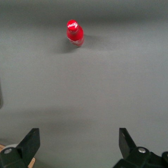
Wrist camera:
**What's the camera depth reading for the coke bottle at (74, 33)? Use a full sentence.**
Along the camera's viewing axis, the coke bottle at (74, 33) is 36.7 cm out.

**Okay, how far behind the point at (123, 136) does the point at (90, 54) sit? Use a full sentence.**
Seen from the camera, the point at (90, 54) lies further off than the point at (123, 136) by about 40.3 cm.

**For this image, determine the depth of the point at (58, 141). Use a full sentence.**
The estimated depth of the point at (58, 141) from the camera is 55.7 cm.

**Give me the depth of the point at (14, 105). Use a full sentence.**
The point at (14, 105) is at a depth of 54.2 cm.

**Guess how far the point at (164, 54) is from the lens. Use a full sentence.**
Measured from the camera, the point at (164, 54) is 51.8 cm away.

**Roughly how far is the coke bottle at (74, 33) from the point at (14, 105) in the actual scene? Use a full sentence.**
The straight-line distance between the coke bottle at (74, 33) and the point at (14, 105) is 38.1 cm.

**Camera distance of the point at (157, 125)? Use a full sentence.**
The point at (157, 125) has a depth from the camera of 54.8 cm.

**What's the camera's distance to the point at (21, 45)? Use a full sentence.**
The point at (21, 45) is at a depth of 51.8 cm.

